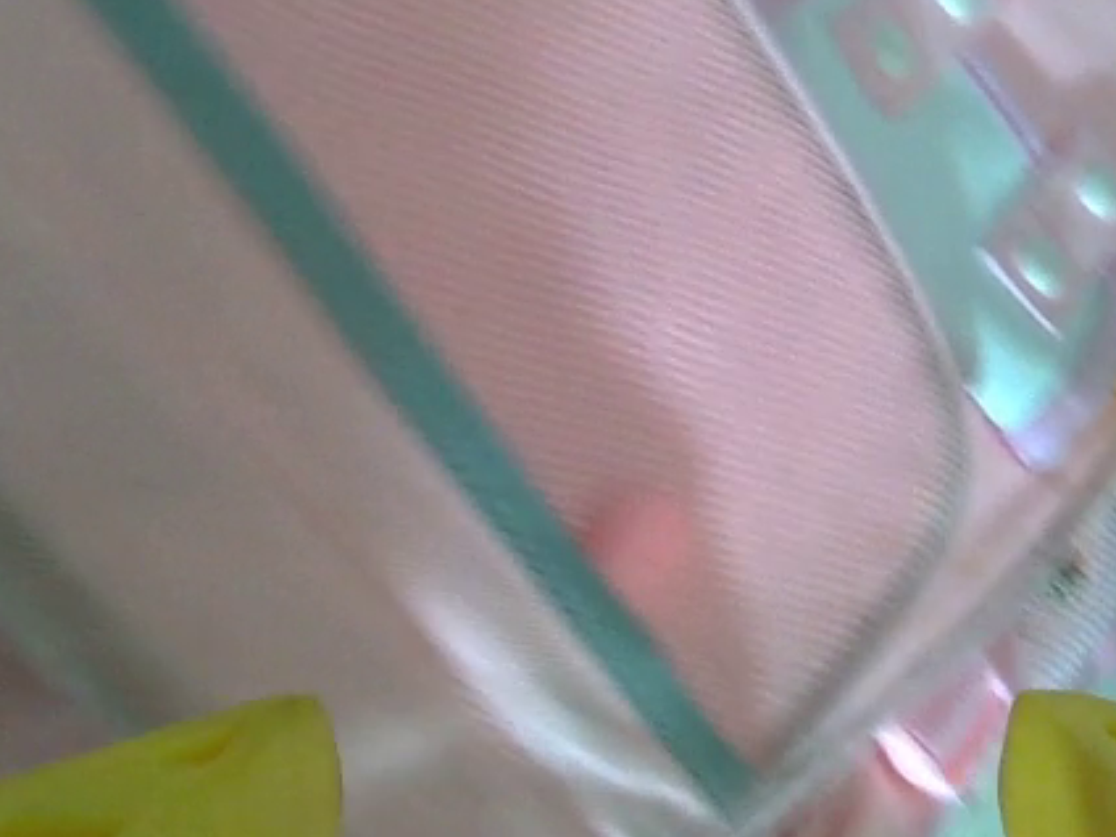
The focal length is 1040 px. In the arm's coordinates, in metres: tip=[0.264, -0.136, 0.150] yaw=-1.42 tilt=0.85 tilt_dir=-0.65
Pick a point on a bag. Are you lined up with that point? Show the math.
Bag: pixel (354, 80)
Spot straight below the gripper: (365, 648)
Offset right in the picture ≈ -0.002 m
Offset up in the picture ≈ 0.084 m
Picture right, in the arm's axes = (cos(yaw), sin(yaw)) = (cos(-1.42), sin(-1.42)) = (0.150, -0.989)
Picture up, in the arm's axes = (-sin(yaw), cos(yaw)) = (0.989, 0.150)
Move = offset right * picture right + offset up * picture up = -0.002 * (0.150, -0.989) + 0.084 * (0.989, 0.150) = (0.083, 0.015) m
New position = tip + move = (0.264, -0.136) + (0.083, 0.015) = (0.347, -0.121) m
Distance to move = sqrt(0.083^2 + 0.015^2) = 0.084 m
Lined up (within 0.02 m)? 0.084 >= 0.02, so no
